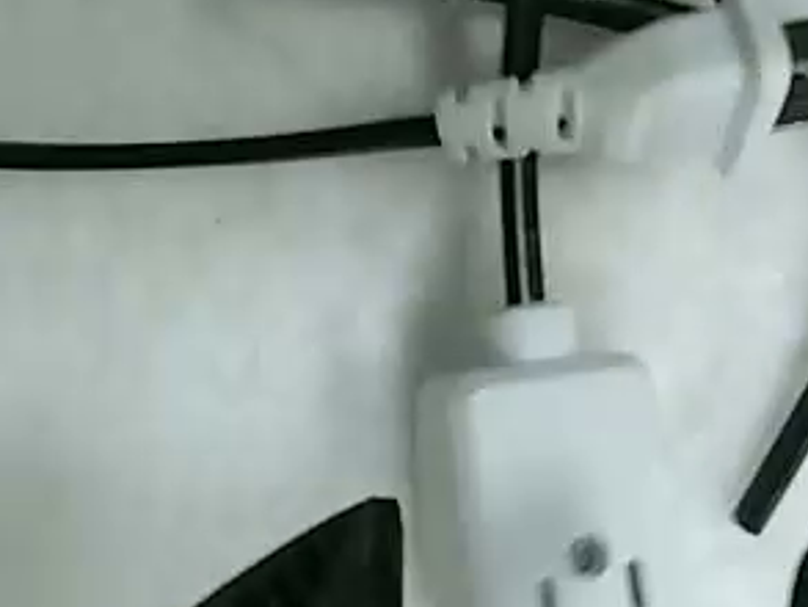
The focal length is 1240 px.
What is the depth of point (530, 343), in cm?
16.0
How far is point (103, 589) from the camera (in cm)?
17.5
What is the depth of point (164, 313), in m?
0.167
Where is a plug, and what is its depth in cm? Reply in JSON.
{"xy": [550, 542], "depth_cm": 15.8}
